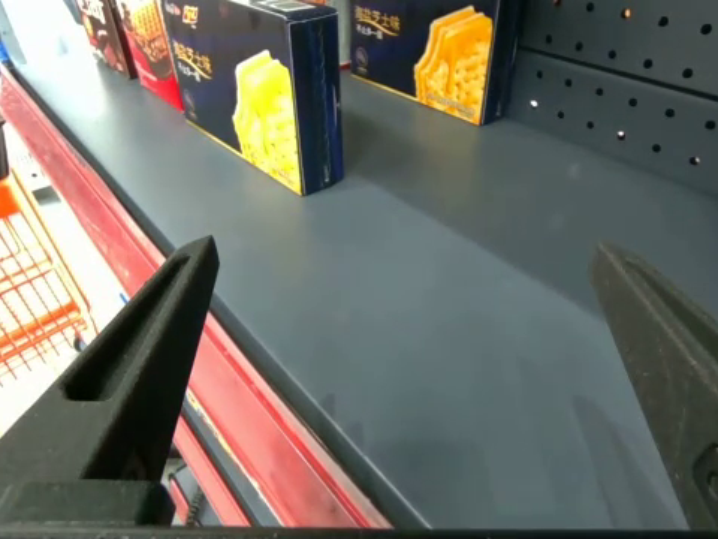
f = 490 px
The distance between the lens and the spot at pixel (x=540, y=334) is 10 inches.
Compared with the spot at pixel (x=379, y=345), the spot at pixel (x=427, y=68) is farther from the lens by 9 inches.
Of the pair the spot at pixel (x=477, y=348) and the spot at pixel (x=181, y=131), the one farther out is the spot at pixel (x=181, y=131).
